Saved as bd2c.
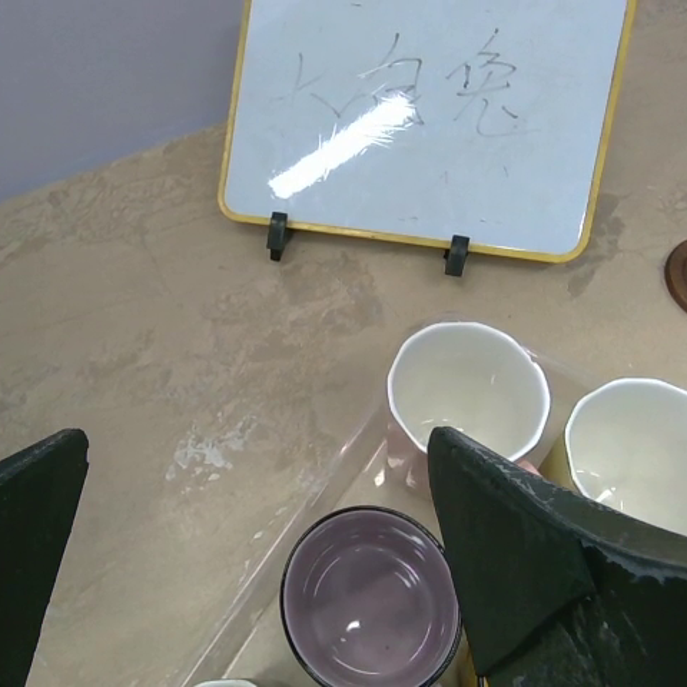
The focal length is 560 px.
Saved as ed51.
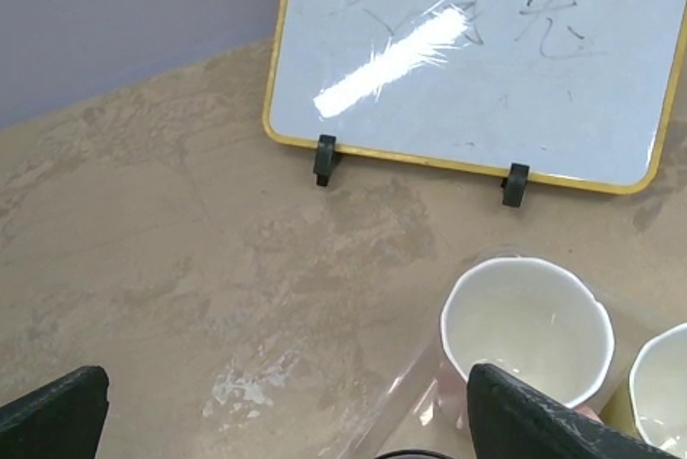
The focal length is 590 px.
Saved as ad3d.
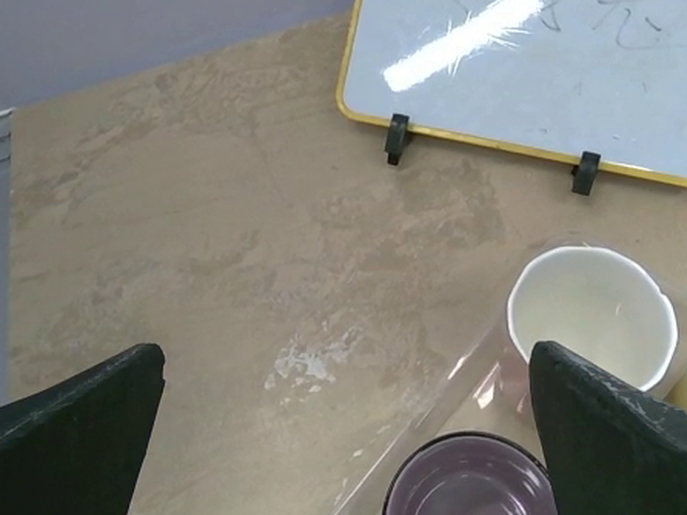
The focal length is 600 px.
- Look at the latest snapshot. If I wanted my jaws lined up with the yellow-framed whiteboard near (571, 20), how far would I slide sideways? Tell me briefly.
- 15.5cm right, more or less.
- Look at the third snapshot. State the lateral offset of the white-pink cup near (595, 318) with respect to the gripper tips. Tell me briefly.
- Close to 13.2cm right.
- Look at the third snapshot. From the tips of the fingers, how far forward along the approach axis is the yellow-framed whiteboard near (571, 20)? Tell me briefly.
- Something like 34.6cm.
